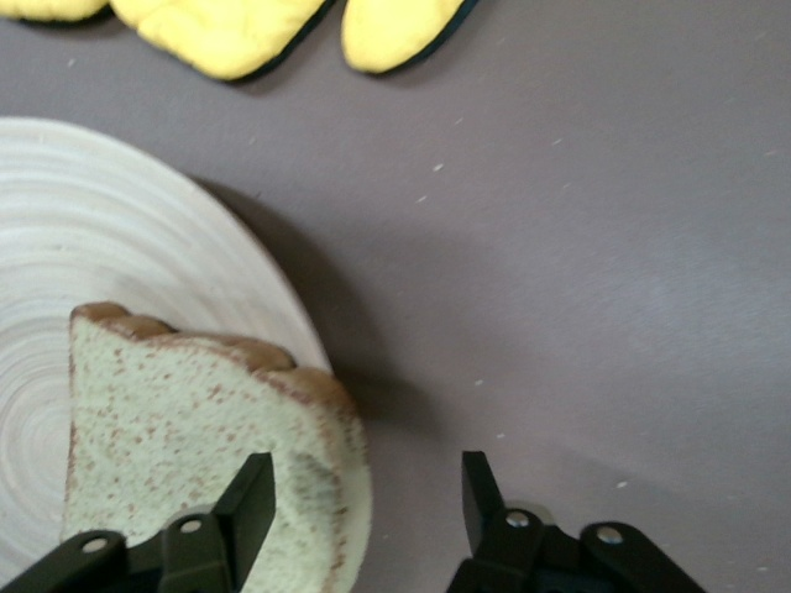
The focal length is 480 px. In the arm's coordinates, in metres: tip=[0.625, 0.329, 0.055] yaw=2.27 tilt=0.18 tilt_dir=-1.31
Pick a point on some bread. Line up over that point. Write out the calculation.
Bread: pixel (174, 407)
Where the gripper would land: (367, 471)
Offset right in the image ≈ -0.080 m
Offset up in the image ≈ 0.017 m
Image right, in the arm's axes = (cos(yaw), sin(yaw)) = (cos(2.27), sin(2.27)) = (-0.644, 0.765)
Image up, in the arm's axes = (-sin(yaw), cos(yaw)) = (-0.765, -0.644)
Move = offset right × image right + offset up × image up = -0.080 × (-0.644, 0.765) + 0.017 × (-0.765, -0.644) = (0.039, -0.072) m
New position = tip + move = (0.625, 0.329) + (0.039, -0.072) = (0.664, 0.257) m
Distance to move = √(0.039² + (-0.072)²) = 0.082 m
Already lined up (within 0.02 m)? 0.082 ≥ 0.02, so no
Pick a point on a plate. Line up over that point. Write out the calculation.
Plate: pixel (103, 222)
Where the gripper would land: (367, 471)
Offset right in the image ≈ -0.120 m
Offset up in the image ≈ 0.092 m
Image right, in the arm's axes = (cos(yaw), sin(yaw)) = (cos(2.27), sin(2.27)) = (-0.644, 0.765)
Image up, in the arm's axes = (-sin(yaw), cos(yaw)) = (-0.765, -0.644)
Move = offset right × image right + offset up × image up = -0.120 × (-0.644, 0.765) + 0.092 × (-0.765, -0.644) = (0.007, -0.151) m
New position = tip + move = (0.625, 0.329) + (0.007, -0.151) = (0.632, 0.178) m
Distance to move = √(0.007² + (-0.151)²) = 0.151 m
Already lined up (within 0.02 m)? 0.151 ≥ 0.02, so no
